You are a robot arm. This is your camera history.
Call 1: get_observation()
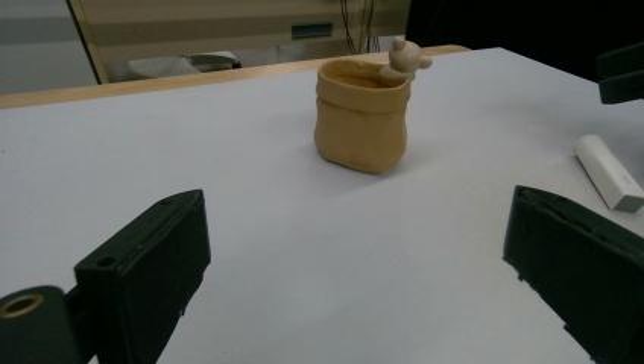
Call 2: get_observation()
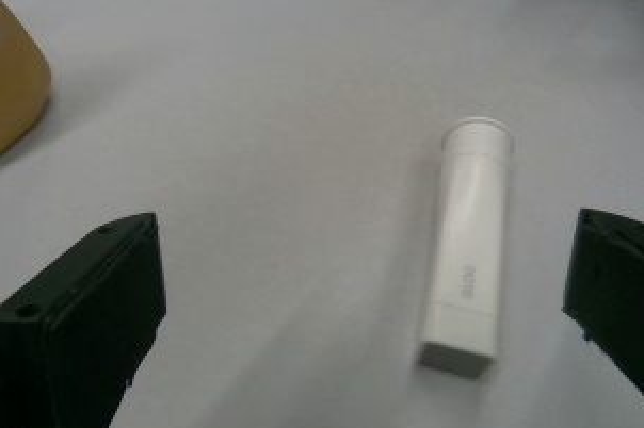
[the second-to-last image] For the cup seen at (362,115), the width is 7 cm.
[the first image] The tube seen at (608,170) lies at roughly 29 cm from the camera.
